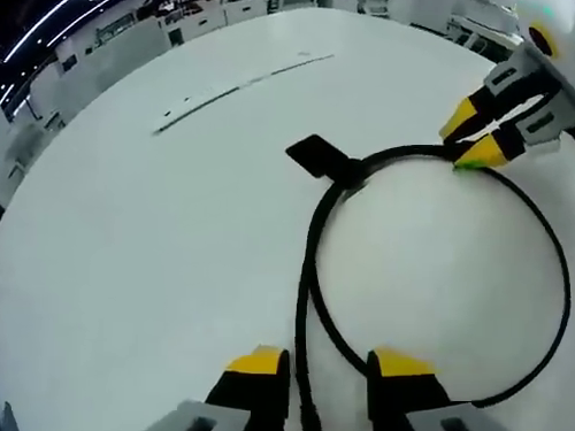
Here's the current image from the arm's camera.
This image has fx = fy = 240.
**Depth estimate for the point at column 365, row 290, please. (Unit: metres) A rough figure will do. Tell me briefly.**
Looks like 0.14 m.

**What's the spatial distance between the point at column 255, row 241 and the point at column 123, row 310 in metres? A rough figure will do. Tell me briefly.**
About 0.12 m.

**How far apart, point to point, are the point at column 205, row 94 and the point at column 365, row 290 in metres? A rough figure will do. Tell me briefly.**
Somewhere around 0.33 m.

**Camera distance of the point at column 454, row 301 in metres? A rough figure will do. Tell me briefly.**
Approximately 0.12 m.

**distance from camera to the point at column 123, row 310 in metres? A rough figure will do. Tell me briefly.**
About 0.15 m from the camera.

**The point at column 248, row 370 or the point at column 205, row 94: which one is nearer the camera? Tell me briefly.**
The nearer one is the point at column 248, row 370.

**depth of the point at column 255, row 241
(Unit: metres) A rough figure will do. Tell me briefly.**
Its depth is about 0.16 m.

